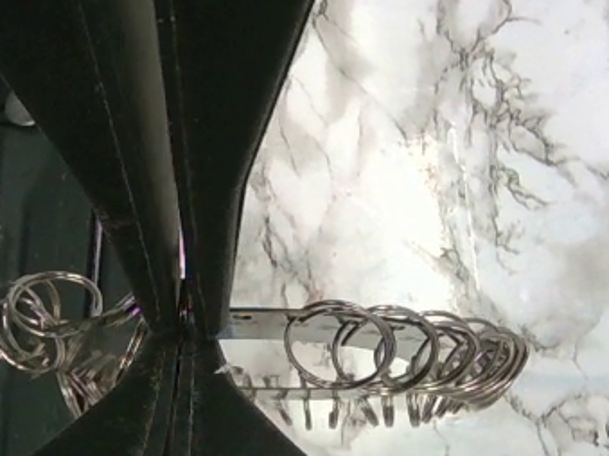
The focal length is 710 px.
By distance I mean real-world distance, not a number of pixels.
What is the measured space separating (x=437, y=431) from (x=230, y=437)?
297 mm

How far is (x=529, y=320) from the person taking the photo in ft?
1.24

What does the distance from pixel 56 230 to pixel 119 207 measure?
1.090 feet

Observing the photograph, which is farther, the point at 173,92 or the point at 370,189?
the point at 370,189

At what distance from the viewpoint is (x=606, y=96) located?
1.370 ft

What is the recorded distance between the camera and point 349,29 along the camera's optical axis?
443 mm

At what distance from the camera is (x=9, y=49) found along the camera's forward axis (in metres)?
0.08

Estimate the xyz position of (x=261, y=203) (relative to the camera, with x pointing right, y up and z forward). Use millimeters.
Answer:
(-26, 14, 409)

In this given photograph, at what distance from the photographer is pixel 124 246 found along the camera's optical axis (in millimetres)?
108

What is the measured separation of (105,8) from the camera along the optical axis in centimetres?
7.5

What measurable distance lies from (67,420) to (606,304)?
291mm

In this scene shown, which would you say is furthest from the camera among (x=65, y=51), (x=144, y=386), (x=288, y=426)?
(x=288, y=426)

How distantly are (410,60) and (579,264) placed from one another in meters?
0.15

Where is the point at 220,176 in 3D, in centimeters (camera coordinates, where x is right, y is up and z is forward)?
(-1.2, 0.7, 9.9)

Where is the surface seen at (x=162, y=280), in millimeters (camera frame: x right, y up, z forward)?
(-24, -9, 118)

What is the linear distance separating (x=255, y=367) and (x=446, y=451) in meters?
0.10

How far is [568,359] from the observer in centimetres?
37.1

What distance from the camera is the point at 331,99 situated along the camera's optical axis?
1.403 ft

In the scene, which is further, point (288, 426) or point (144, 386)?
point (288, 426)

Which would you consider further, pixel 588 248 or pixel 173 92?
pixel 588 248

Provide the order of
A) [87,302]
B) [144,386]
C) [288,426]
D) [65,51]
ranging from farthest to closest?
[87,302], [288,426], [144,386], [65,51]

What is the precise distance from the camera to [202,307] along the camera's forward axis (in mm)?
124

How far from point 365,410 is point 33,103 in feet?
0.95
